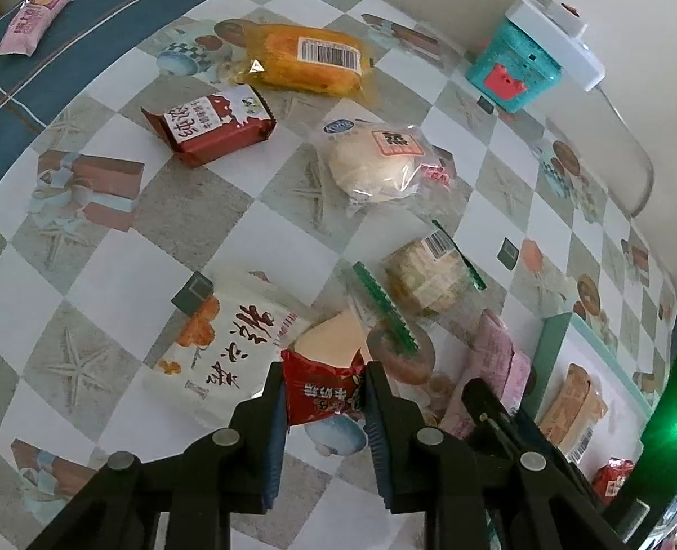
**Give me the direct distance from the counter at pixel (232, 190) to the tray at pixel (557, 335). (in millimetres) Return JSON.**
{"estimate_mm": 273}

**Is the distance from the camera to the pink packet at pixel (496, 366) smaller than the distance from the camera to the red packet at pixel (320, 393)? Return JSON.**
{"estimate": false}

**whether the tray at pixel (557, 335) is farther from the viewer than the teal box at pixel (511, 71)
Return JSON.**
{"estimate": false}

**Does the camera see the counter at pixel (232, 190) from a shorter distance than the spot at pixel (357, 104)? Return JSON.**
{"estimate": true}

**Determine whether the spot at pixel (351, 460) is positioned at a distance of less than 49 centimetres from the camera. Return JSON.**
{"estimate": true}

